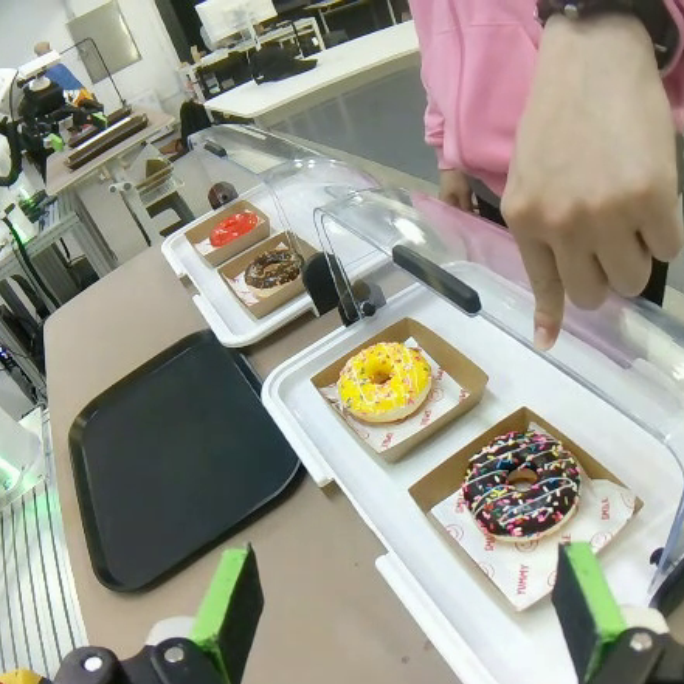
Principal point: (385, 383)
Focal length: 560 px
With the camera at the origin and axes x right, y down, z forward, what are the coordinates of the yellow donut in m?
(0.002, -0.004, 0.572)
